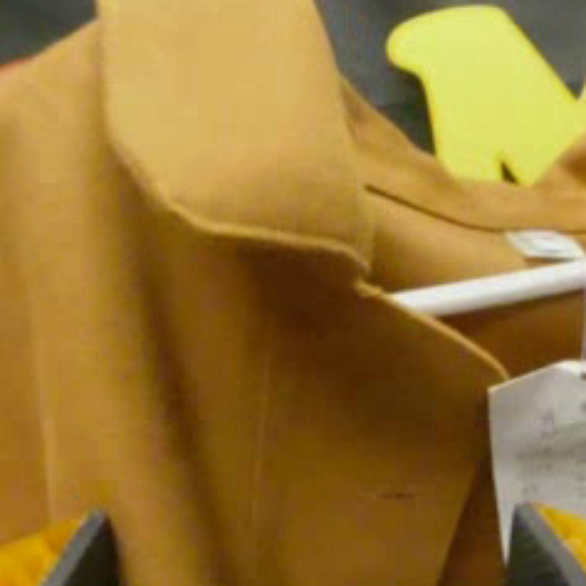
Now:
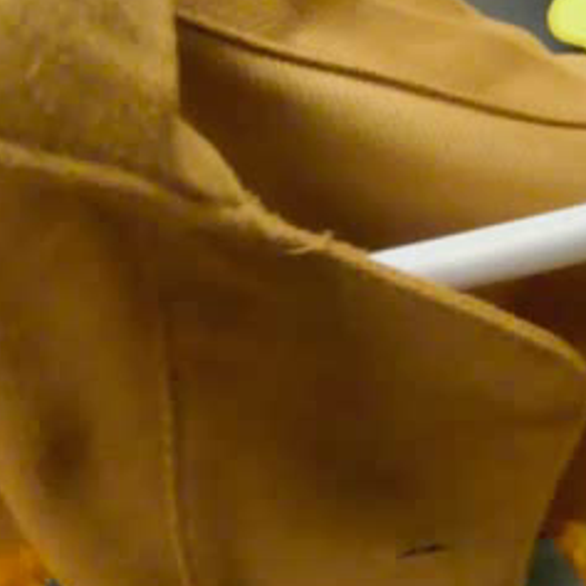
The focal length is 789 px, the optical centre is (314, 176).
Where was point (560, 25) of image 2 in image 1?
[398, 53]
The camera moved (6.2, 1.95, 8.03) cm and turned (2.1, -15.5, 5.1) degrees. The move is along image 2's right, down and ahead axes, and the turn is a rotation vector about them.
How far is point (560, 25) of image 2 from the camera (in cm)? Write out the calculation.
In image 1: (398, 53)
Lens distortion: too large to triangulate
Depth by eye ~ 60.7 cm
